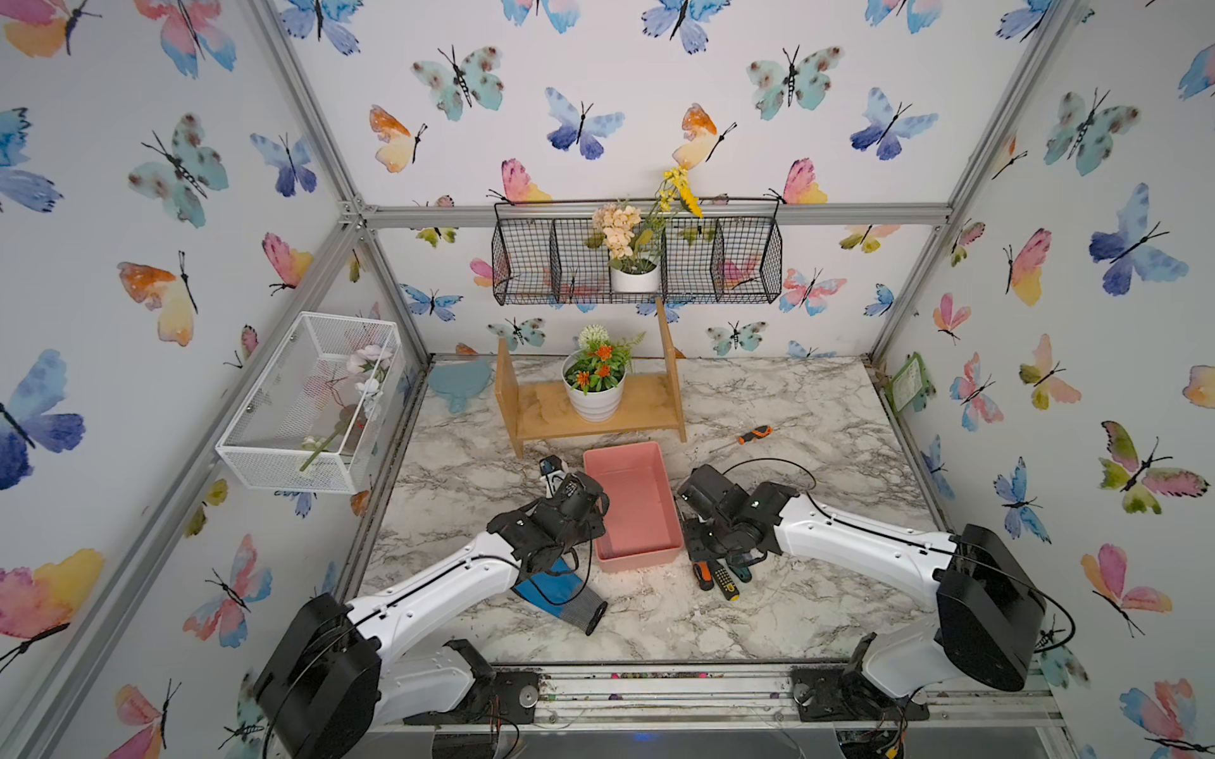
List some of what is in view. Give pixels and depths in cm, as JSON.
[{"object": "artificial white flower stem", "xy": [366, 363], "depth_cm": 78.2}, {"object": "wooden desktop shelf", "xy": [536, 409], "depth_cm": 103.5}, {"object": "white pot orange flowers", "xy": [595, 373], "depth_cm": 90.1}]
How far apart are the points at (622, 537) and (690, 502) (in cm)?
28.8
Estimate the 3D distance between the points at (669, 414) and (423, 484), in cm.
53.8
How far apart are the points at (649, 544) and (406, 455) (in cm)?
57.0
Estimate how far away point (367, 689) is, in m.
0.42
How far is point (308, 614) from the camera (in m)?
0.43
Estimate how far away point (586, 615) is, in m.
0.82
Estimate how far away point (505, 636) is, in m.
0.82
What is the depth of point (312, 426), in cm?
72.0
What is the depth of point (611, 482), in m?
1.00
